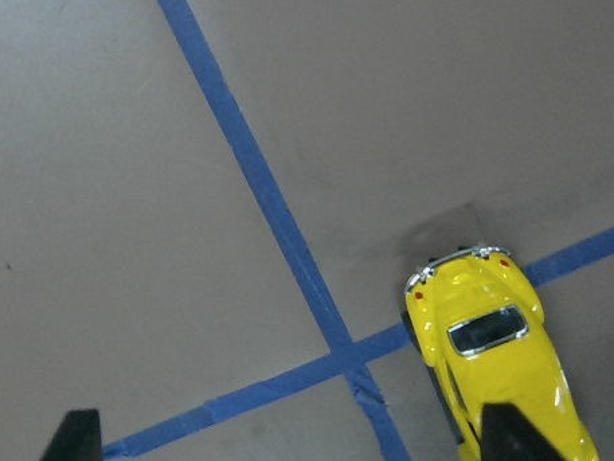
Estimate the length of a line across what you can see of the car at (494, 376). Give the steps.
Actual span ≈ 4.5 cm
Opposite edges: (441, 398), (556, 352)
Span in pixels = √((556 - 441)² + (398 - 352)²) = 124 px
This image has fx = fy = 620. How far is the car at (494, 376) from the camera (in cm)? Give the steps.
Depth = focal length · actual span / span in pixels = 620 · 4.5 / 124 = 22.5 cm
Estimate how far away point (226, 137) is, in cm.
24.5
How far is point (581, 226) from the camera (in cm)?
24.3
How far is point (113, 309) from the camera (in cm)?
25.9
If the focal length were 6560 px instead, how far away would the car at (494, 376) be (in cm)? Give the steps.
Depth = focal length · actual span / span in pixels = 6560 · 4.5 / 124 = 238.1 cm
